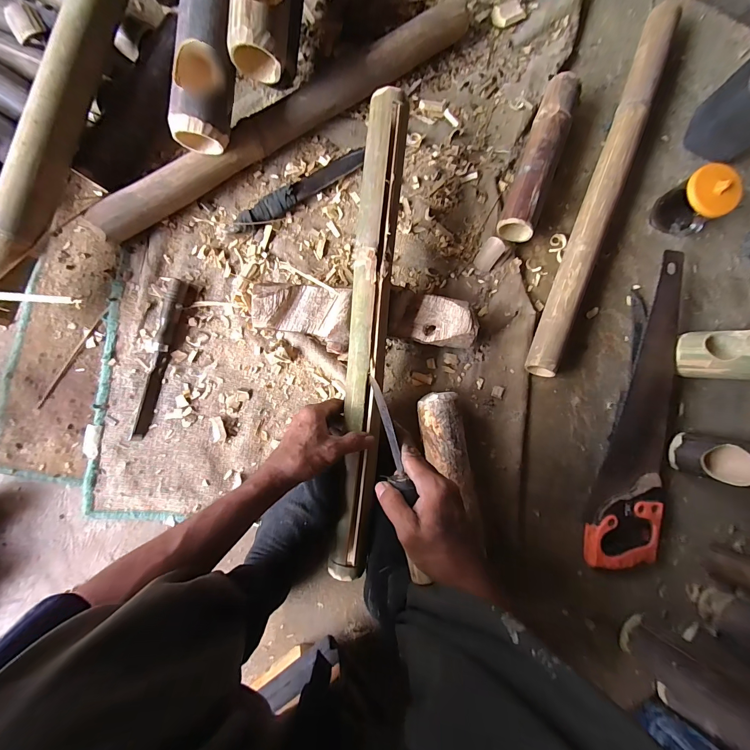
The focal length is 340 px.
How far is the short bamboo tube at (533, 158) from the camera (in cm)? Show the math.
Endpoints: (571, 71), (509, 243)
Actual size ≈ 29.6 cm
Size in pixels = √((571 − 509)² + (243 − 71)²) = 183 px
Depth = focal length × actual size / size in pixels = 340 × 29.6 / 183 = 55.0 cm
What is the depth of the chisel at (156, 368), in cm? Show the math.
Endpoints: (179, 279), (141, 438)
Actual size ≈ 24.5 cm
Size in pixels = √((179 − 141)² + (438 − 279)²) = 163 px
Depth = focal length × actual size / size in pixels = 340 × 24.5 / 163 = 51.1 cm
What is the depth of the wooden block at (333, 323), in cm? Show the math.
Endpoints: (251, 316), (477, 323)
Actual size ≈ 34.0 cm
Size in pixels = √((477 − 251)² + (323 − 316)²) = 226 px
Depth = focal length × actual size / size in pixels = 340 × 34.0 / 226 = 51.2 cm
